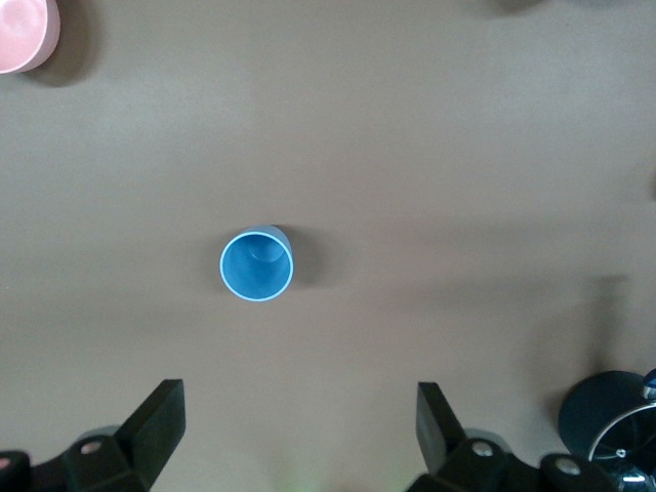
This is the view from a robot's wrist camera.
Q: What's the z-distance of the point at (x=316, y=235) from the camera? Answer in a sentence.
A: The distance from the camera to the point at (x=316, y=235) is 529 millimetres.
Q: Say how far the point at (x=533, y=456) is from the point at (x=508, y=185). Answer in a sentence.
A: The distance from the point at (x=533, y=456) to the point at (x=508, y=185) is 431 millimetres.
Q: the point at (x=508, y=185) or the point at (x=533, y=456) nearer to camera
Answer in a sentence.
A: Comparing the point at (x=508, y=185) and the point at (x=533, y=456), the smaller distance from the camera belongs to the point at (x=508, y=185).
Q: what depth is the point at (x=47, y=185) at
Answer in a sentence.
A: The point at (x=47, y=185) appears at a camera distance of 513 millimetres.
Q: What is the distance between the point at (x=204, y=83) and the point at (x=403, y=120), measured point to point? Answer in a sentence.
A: In the real scene, the point at (x=204, y=83) and the point at (x=403, y=120) are separated by 249 millimetres, point to point.
